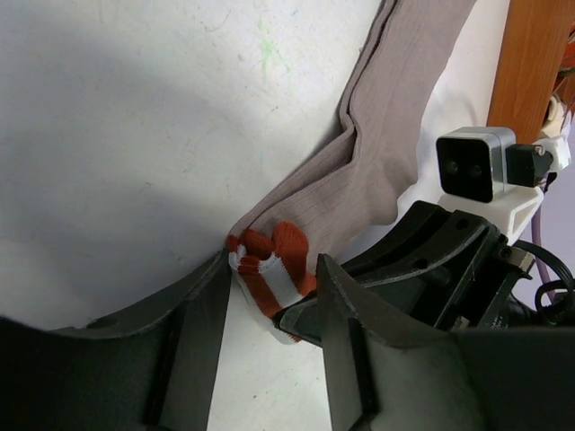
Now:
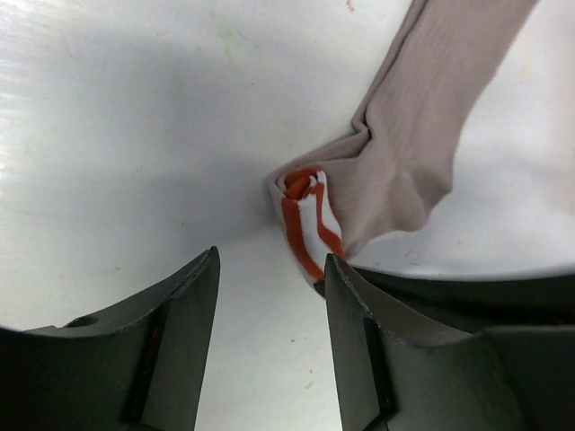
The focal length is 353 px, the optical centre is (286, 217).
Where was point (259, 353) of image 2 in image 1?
[222, 417]
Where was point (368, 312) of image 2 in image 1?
on the gripper
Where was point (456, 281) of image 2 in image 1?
moved
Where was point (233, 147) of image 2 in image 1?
[247, 172]
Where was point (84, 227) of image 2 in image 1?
[60, 259]
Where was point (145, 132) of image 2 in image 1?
[166, 140]
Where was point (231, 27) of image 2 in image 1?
[272, 43]
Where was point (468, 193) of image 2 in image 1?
hidden
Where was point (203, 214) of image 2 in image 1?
[203, 247]
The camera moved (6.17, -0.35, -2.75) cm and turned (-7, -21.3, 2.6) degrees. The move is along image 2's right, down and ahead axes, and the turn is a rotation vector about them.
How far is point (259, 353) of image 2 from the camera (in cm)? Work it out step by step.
In image 1: (222, 417)
Lens distortion: small
With the camera's turn undone = (222, 417) rotated by (7, 21.3, -2.6) degrees = (363, 364)
Shift in x = 363 - 259 = 104 px
Pixels from centre = 363 - 286 = 77 px
Depth = (focal length · move right - pixels from centre · move ahead) / shift = (353 · 6.17 - 77 · (-2.75)) / 104 = (2178.01 - (-211.75)) / 104 = 2389.76 / 104 = 23.0 cm
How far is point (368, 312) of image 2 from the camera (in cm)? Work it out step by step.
In image 1: it moves with the camera, so can't triangulate
Estimated depth ≈ 8.4 cm
